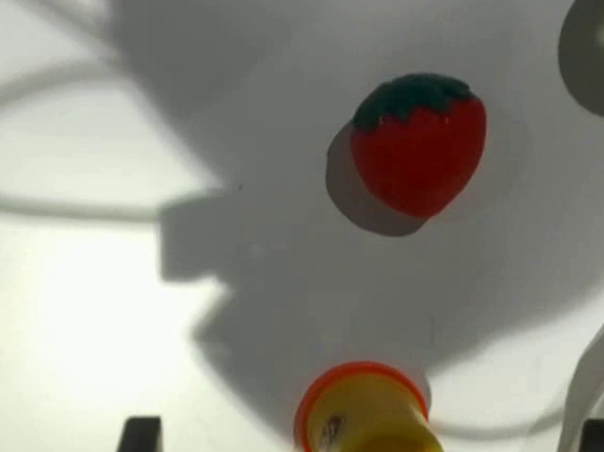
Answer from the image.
will need to grip the red strawberry, how wide is it
Use a full sentence.
Edge to edge, the red strawberry spans 0.046m.
How far into the scene is the red strawberry, counting from the camera? Use a full sentence.
The distance between the lens and the red strawberry is 0.255m.
